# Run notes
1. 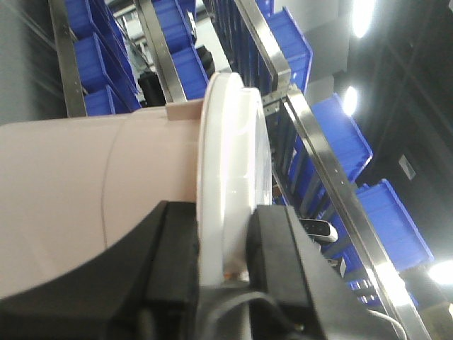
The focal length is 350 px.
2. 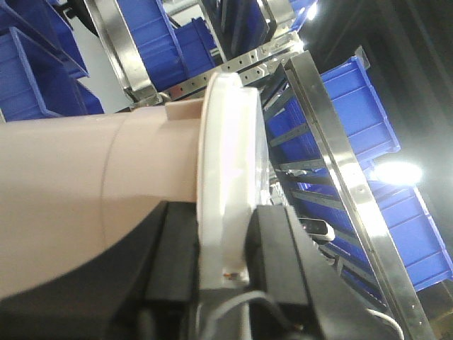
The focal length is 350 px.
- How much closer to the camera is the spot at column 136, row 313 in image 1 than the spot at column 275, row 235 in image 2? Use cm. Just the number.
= 2.7
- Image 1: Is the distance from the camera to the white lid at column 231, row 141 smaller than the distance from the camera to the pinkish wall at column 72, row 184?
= Yep.
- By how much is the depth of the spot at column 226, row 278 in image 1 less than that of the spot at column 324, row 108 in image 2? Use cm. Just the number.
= 88.5
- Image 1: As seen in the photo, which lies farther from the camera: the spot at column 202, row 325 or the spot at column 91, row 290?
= spot at column 202, row 325
